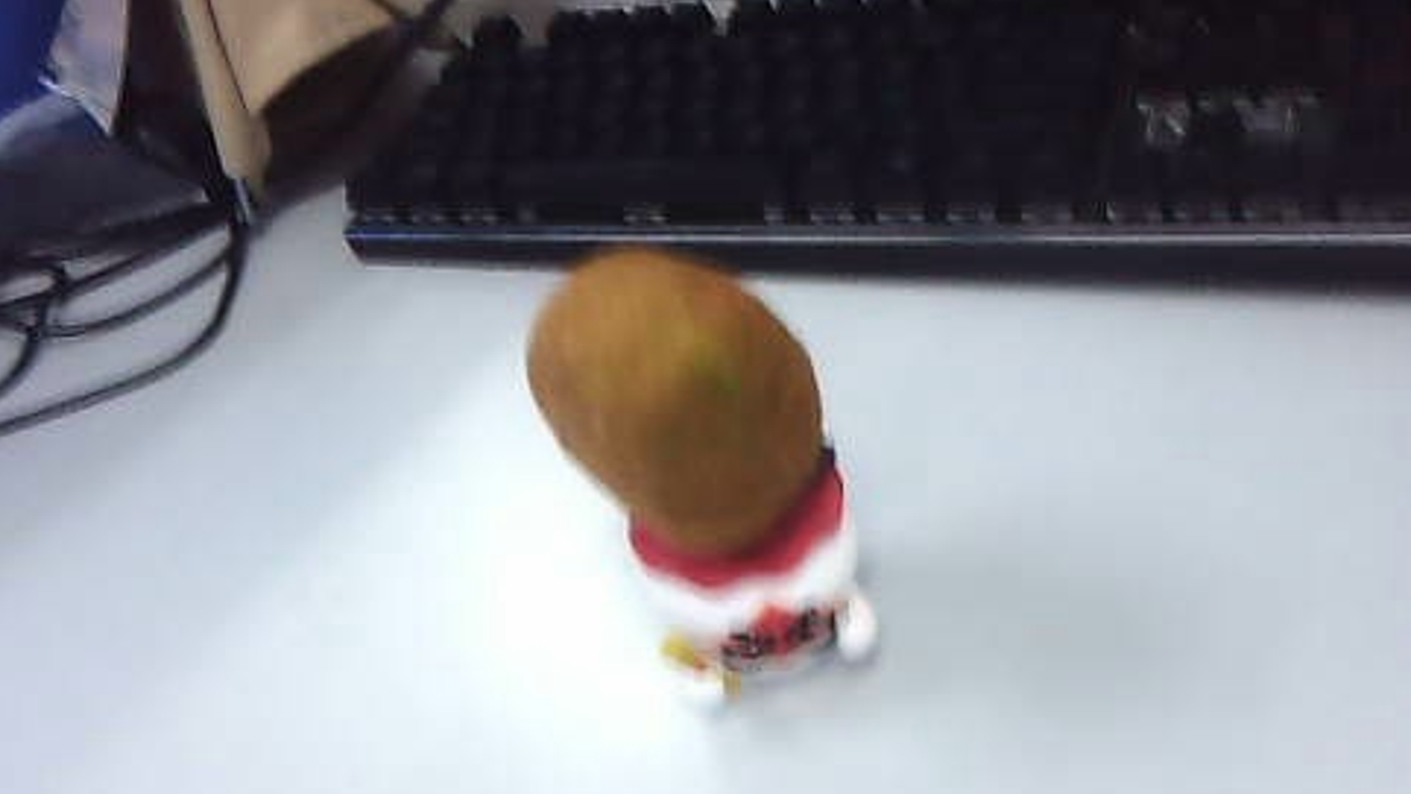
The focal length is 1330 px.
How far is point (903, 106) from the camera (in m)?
0.452
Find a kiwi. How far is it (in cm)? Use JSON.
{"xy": [665, 376], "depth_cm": 24.9}
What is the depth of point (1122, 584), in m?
0.325
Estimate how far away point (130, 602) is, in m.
0.395
